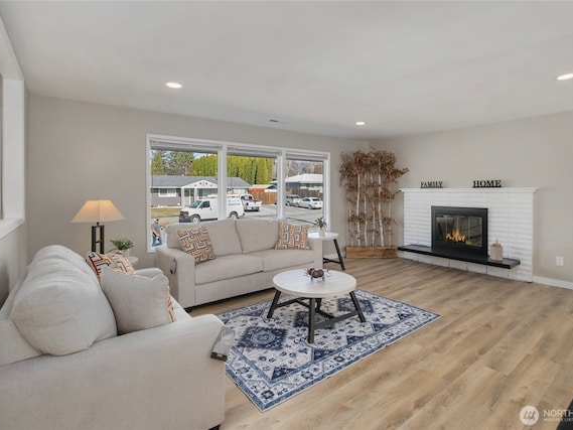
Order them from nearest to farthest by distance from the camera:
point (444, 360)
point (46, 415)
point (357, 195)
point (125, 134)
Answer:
point (46, 415) < point (444, 360) < point (125, 134) < point (357, 195)

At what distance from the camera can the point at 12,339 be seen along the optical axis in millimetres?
1294

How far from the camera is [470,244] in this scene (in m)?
5.11

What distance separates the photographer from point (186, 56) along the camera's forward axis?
2484 mm

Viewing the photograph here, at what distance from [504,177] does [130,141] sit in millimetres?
5455

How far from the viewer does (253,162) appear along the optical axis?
517 cm

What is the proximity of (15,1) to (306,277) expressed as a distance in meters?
2.93

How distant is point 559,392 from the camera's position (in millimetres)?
2031

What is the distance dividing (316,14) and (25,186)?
10.8ft

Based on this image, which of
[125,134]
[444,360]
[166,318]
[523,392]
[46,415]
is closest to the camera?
[46,415]

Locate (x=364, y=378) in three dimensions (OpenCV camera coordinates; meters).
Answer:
(0.55, 1.17, 2.20)

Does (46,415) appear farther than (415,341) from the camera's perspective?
No

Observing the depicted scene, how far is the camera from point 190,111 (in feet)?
13.5

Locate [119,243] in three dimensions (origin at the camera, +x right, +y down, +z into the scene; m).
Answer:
(-1.88, 0.32, 3.50)

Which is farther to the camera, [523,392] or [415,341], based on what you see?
[415,341]

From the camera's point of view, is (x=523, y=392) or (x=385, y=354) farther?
(x=385, y=354)

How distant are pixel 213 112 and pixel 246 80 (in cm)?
130

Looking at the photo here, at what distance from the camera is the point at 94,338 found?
4.70 ft

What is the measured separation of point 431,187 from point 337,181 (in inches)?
67.5

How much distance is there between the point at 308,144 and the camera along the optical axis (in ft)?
18.7

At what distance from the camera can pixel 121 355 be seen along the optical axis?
1419mm

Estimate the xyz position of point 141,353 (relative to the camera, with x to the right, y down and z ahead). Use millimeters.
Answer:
(-684, 656, 1466)

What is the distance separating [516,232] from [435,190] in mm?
1400
